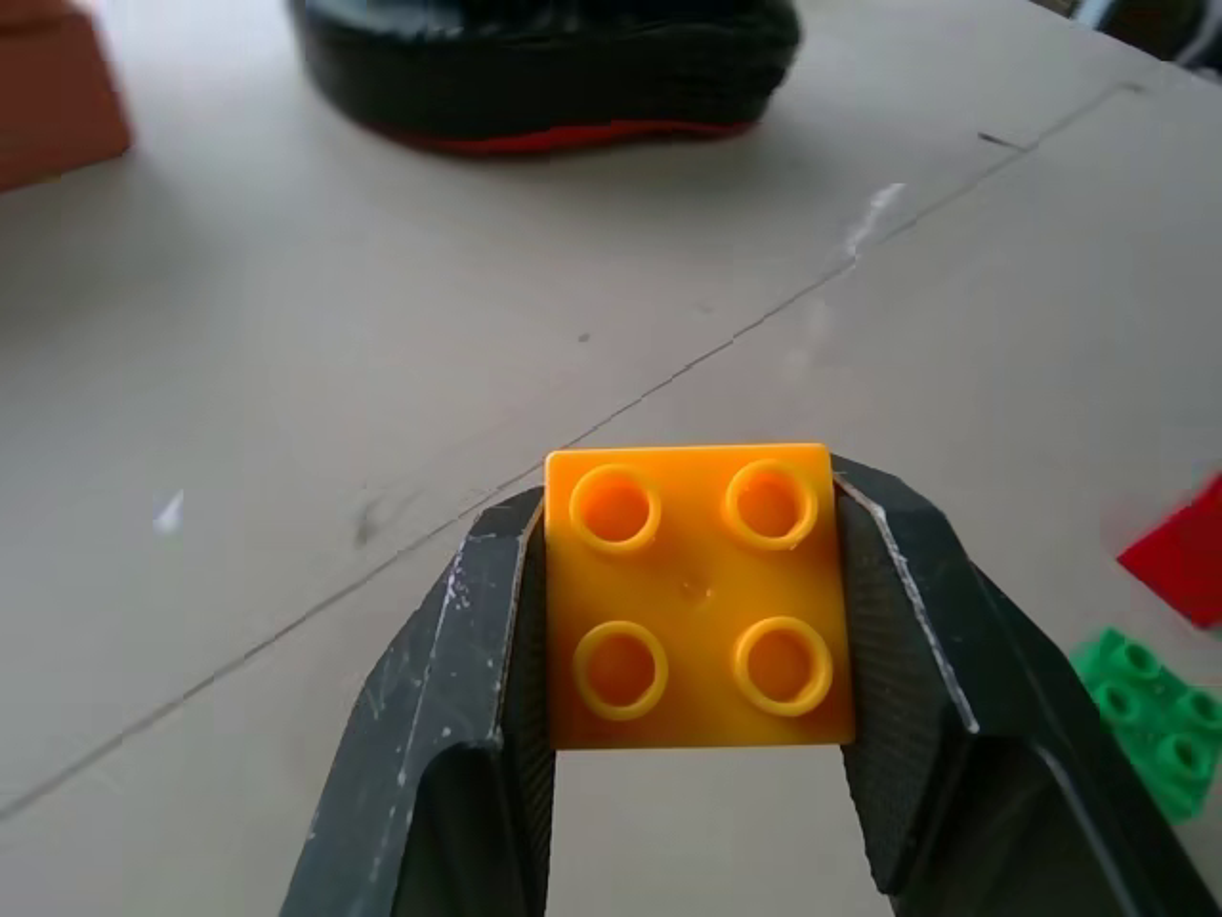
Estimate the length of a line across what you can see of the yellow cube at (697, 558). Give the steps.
Physical size ≈ 3.2 cm
Endpoints: (694, 447), (703, 745)
Size in pixels = √((703 - 694)² + (745 - 447)²) = 298 px
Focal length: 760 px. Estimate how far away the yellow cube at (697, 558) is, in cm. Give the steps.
Depth = focal length × physical size / size in pixels = 760 × 3.2 / 298 = 8.2 cm
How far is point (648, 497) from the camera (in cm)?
8.5
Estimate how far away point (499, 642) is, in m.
0.065
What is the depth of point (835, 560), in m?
0.084
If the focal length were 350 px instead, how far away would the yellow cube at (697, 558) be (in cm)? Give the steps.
Depth = focal length × physical size / size in pixels = 350 × 3.2 / 298 = 3.8 cm
